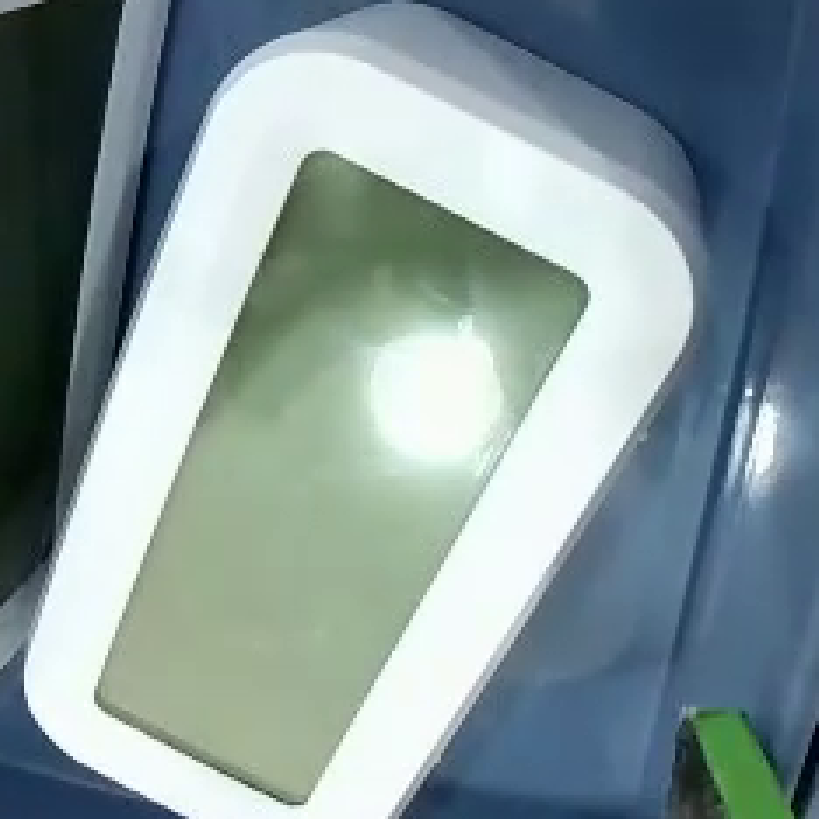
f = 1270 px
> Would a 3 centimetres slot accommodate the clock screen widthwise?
No.
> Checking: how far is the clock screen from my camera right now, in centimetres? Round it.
18
